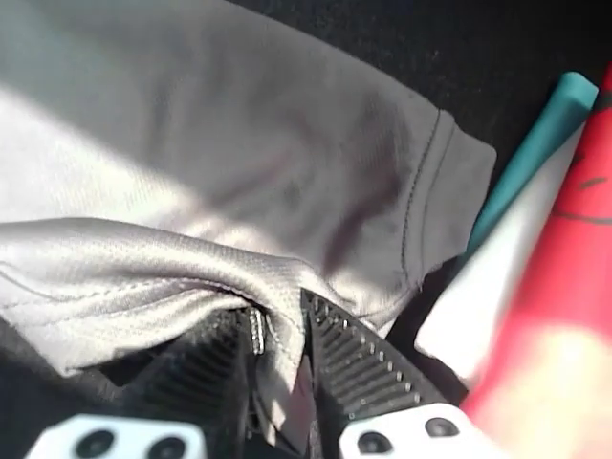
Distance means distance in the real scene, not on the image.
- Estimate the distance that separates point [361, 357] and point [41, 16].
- approx. 0.154m
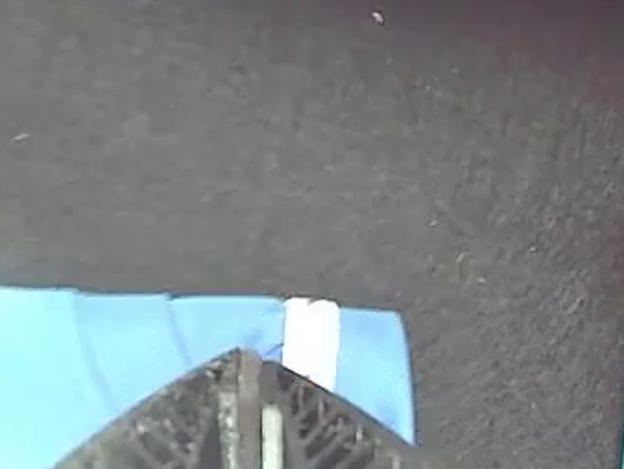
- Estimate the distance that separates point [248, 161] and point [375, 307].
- approx. 0.048m
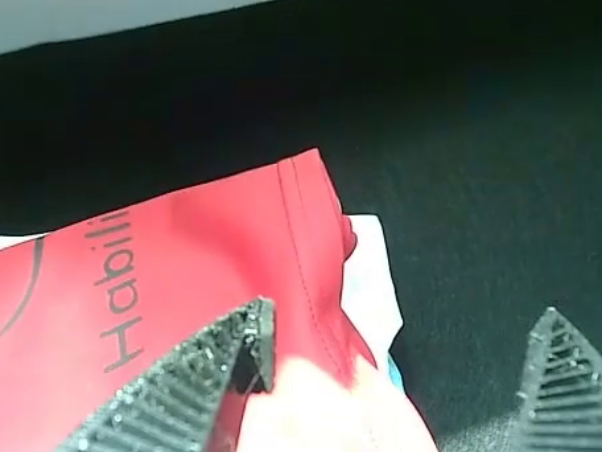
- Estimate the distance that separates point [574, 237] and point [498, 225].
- approx. 0.041m
